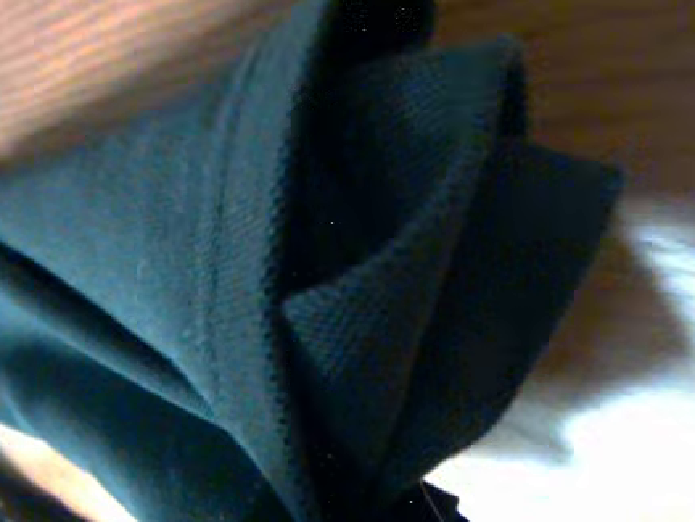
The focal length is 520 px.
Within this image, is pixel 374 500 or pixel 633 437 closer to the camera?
pixel 374 500

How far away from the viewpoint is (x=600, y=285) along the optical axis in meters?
0.101

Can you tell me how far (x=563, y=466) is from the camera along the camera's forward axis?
0.426 feet

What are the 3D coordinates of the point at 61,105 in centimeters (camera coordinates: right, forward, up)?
(-8.5, 15.3, 4.6)

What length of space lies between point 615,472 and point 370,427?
8.2cm

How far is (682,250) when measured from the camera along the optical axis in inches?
3.54

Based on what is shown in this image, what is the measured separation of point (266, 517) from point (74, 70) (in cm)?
13.3

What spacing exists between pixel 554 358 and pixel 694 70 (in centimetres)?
6.2

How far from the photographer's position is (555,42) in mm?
83

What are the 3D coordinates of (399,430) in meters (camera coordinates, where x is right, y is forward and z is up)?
(0.008, 0.079, -0.026)

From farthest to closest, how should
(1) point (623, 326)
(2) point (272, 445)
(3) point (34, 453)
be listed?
(3) point (34, 453), (1) point (623, 326), (2) point (272, 445)

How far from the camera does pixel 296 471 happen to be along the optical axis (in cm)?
6.9

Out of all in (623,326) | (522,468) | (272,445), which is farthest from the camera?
(522,468)

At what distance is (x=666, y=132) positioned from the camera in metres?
0.082

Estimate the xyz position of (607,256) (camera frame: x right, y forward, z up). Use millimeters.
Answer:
(48, 97, 1)

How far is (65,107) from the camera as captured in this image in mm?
153

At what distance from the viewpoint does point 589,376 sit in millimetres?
112

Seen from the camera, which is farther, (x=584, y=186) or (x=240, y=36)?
(x=240, y=36)

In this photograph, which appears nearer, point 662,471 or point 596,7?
point 596,7

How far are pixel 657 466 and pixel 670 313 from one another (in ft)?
0.137

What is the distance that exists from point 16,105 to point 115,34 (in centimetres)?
6.0

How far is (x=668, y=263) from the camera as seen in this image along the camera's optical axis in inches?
3.63
